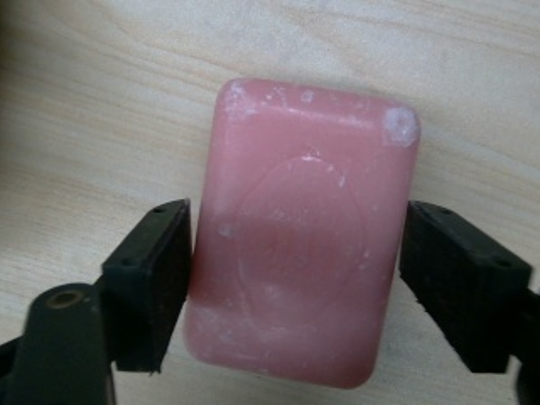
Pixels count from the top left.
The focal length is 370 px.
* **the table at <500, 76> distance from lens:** 11.5 centimeters
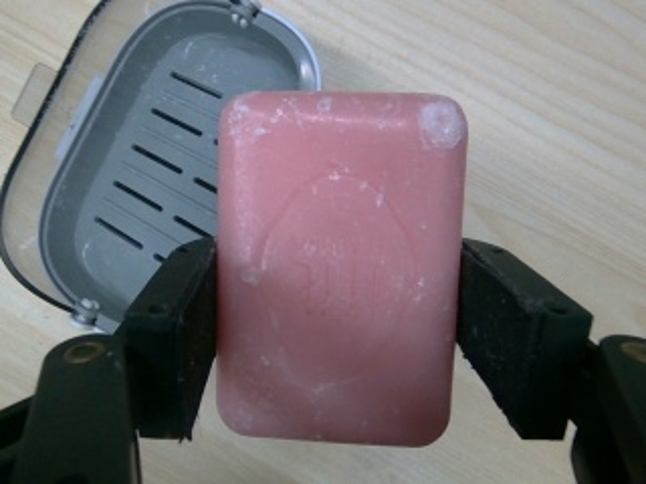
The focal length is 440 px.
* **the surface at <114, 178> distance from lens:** 17.2 centimeters
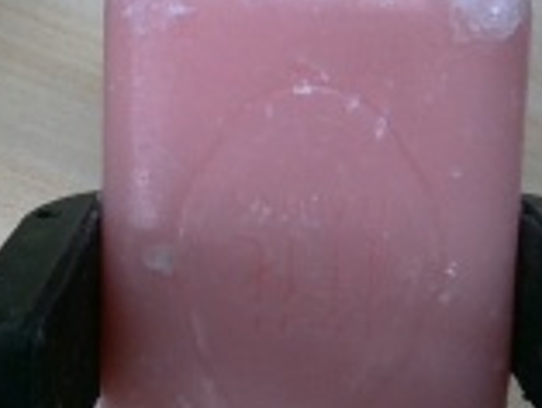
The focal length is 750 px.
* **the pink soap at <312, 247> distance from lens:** 8.6 centimeters
